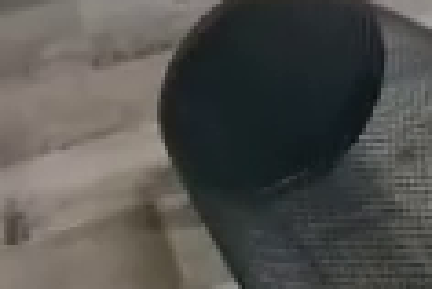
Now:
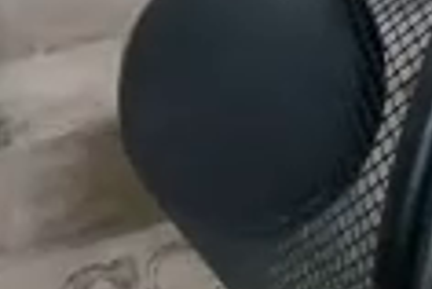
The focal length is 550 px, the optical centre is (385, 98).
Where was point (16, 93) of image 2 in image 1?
[34, 189]
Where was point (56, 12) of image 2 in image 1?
[71, 110]
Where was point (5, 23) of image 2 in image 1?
[23, 123]
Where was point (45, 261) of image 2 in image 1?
out of view
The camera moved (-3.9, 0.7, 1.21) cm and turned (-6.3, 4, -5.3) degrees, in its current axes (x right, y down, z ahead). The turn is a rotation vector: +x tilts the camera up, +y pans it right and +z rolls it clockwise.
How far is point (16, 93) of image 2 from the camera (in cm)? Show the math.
In image 1: (34, 189)
Lens distortion: too large to triangulate
Depth ~ 40.8 cm
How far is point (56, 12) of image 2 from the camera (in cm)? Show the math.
In image 1: (71, 110)
Lens distortion: too large to triangulate
Depth ~ 48.2 cm
